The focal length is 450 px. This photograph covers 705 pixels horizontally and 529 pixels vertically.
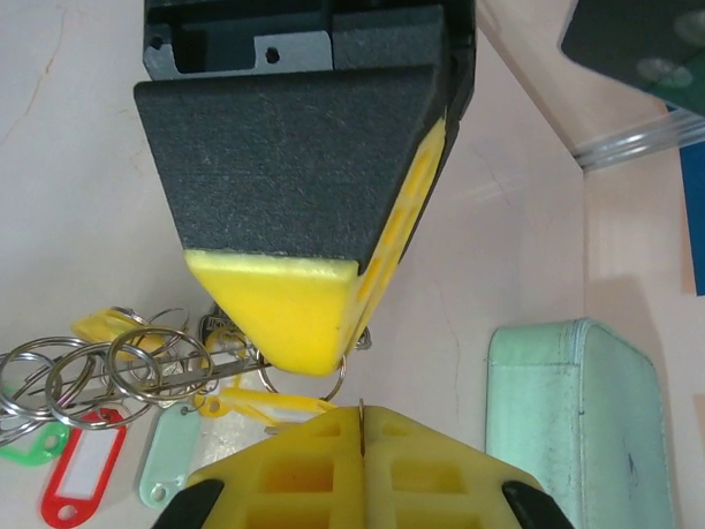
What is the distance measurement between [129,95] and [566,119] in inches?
26.85

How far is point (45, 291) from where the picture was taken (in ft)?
0.656

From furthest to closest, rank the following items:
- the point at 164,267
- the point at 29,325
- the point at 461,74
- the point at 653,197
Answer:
1. the point at 653,197
2. the point at 164,267
3. the point at 29,325
4. the point at 461,74

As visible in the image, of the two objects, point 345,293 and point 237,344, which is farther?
point 237,344

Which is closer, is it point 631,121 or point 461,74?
point 461,74

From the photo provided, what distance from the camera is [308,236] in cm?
7.7

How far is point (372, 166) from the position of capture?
74 mm

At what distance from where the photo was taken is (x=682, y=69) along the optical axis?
0.087m

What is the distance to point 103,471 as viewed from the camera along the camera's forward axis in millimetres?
200

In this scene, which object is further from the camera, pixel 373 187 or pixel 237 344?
pixel 237 344

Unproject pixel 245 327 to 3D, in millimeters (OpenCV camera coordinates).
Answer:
(-22, 13, 93)

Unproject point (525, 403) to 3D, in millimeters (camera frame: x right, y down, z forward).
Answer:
(153, 123, 395)

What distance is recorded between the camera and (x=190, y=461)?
0.753ft

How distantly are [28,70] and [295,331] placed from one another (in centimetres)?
21.1

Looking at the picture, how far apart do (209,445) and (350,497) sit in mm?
204

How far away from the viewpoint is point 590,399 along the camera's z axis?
37.7 centimetres

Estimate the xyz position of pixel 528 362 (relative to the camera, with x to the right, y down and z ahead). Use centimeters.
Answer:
(16.0, 8.9, 40.9)

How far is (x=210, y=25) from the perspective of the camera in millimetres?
85

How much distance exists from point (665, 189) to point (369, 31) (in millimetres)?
766

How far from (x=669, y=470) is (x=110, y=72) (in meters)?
0.676

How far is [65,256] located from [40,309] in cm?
2.6

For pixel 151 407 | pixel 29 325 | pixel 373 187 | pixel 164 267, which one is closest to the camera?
pixel 373 187

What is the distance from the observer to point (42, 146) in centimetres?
20.9
